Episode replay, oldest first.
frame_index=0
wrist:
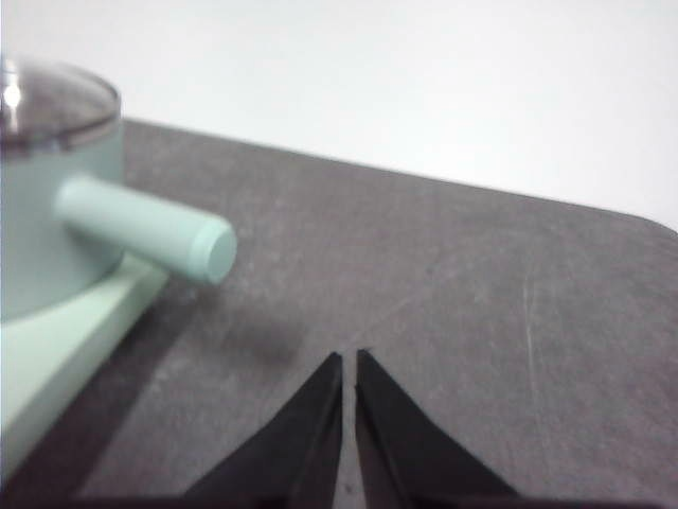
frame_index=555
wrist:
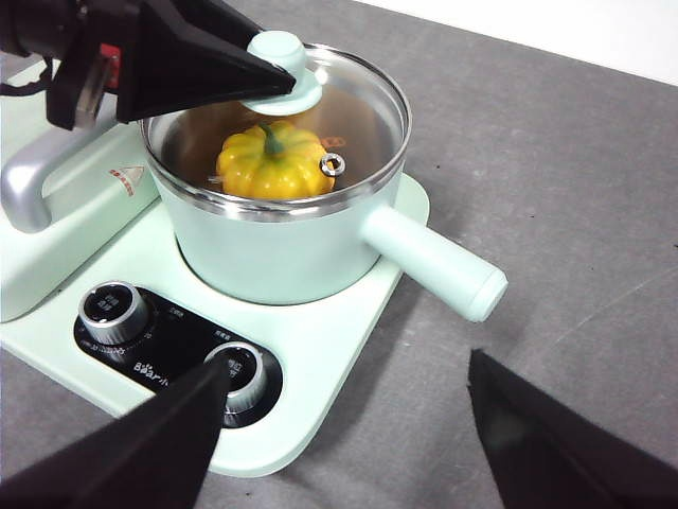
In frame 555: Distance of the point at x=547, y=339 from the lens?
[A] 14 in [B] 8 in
[A]
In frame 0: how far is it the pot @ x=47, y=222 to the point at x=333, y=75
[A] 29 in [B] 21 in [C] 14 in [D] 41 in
[B]
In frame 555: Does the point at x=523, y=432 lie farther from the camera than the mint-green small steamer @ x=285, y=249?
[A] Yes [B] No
[B]
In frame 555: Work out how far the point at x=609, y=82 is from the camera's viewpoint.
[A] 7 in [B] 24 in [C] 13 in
[B]
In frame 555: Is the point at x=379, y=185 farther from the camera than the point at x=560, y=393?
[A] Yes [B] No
[B]
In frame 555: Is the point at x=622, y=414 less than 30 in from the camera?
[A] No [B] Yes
[B]
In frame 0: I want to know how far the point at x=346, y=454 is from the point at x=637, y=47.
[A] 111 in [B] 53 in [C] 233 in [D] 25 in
[D]
